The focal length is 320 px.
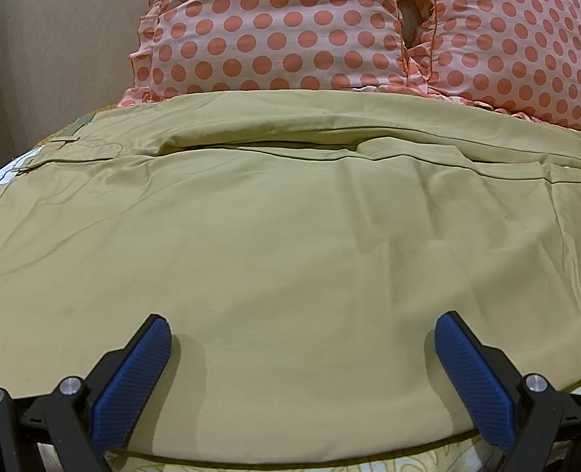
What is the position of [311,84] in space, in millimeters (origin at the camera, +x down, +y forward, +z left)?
(-219, 421, -29)

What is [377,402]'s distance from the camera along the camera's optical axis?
0.298ft

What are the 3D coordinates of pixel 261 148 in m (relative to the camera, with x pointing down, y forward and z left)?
(-0.070, 0.247, 0.024)

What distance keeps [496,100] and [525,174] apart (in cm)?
28.5

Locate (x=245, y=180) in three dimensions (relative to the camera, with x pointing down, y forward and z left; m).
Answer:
(-0.037, 0.209, 0.030)

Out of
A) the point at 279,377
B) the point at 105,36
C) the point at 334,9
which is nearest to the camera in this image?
the point at 279,377

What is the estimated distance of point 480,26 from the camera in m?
0.353

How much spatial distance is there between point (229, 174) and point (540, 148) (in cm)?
32.3

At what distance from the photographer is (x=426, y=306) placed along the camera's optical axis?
0.385ft

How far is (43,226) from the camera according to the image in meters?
0.175

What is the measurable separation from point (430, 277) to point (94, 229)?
19.1 cm

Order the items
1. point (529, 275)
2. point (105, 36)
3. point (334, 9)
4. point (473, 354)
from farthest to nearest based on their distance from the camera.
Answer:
point (105, 36) → point (334, 9) → point (529, 275) → point (473, 354)

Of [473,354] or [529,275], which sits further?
[529,275]

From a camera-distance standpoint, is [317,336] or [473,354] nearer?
[473,354]

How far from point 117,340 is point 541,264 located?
20.6 cm

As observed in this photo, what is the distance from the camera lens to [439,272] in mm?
133

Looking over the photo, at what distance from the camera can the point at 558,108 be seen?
1.204ft

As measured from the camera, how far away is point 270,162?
22.9 centimetres

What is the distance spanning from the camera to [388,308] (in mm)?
120

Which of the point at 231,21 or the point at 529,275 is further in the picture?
the point at 231,21

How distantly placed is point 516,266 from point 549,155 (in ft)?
0.729

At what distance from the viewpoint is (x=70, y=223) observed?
17.5 centimetres

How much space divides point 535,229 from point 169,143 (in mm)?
281
